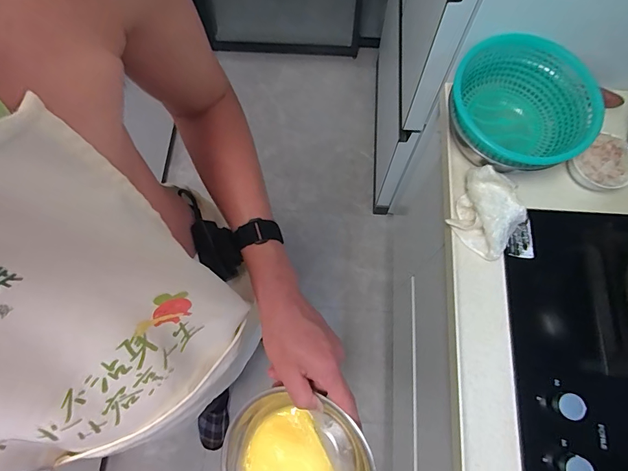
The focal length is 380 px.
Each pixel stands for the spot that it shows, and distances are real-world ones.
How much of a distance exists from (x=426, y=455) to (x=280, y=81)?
5.442 feet

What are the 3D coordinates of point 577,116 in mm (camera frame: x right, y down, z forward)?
(492, -221, 700)

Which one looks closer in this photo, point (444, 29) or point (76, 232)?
point (76, 232)

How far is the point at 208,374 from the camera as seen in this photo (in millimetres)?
429

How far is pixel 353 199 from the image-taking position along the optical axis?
164.9 centimetres

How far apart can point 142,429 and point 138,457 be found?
123.3 centimetres

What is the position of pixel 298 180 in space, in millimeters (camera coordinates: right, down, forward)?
(-70, -249, 1718)

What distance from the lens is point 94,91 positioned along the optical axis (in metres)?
0.215

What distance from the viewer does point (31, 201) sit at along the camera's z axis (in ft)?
0.625

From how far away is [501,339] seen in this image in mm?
656

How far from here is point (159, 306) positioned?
30.7 cm

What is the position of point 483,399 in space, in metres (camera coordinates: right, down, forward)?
(0.286, 0.277, 0.637)

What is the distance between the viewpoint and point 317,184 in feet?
5.599

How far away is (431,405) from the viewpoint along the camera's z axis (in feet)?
4.471

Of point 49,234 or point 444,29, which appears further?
point 444,29

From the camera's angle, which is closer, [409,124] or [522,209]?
[522,209]

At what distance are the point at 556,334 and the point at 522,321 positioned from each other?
72 mm

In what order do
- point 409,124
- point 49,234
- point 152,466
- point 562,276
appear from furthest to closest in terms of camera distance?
point 152,466, point 409,124, point 562,276, point 49,234

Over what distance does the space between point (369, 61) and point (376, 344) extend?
4.255 feet

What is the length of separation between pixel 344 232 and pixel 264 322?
1.246m

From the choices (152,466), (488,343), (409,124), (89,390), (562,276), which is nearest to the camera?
(89,390)

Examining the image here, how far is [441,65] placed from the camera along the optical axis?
804 millimetres

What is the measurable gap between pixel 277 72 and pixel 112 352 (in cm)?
174.5
